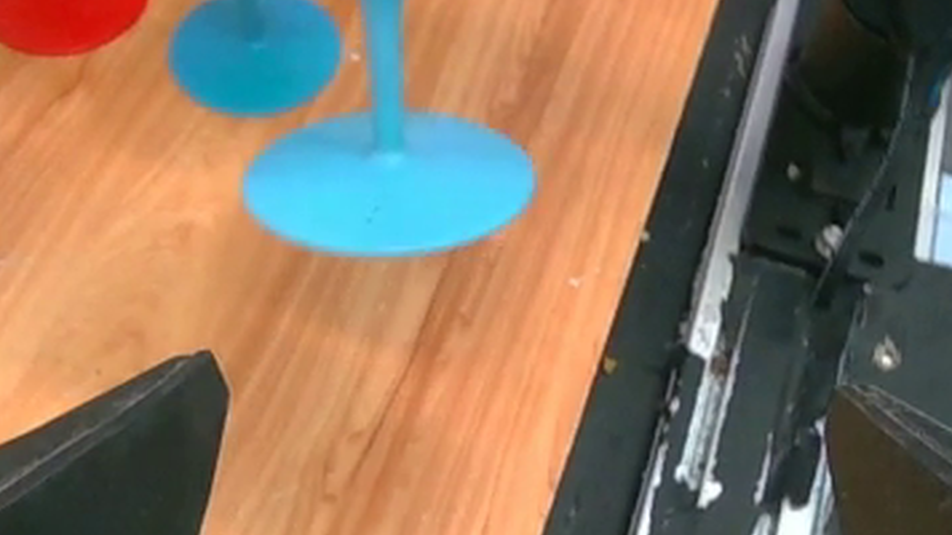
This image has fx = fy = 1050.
**Question:** I need to line up with the stem near x=383, y=1. How far sideways, in cm? Reply in plain English.
**Answer:** The sideways correction needed to align the end effector with the stem near x=383, y=1 is 3.5 centimetres left.

**Question:** Estimate how far from the lens the stem near x=383, y=1 is. Give it in cm. Reply in plain English.
**Answer:** The distance from the camera to the stem near x=383, y=1 is 24.0 centimetres.

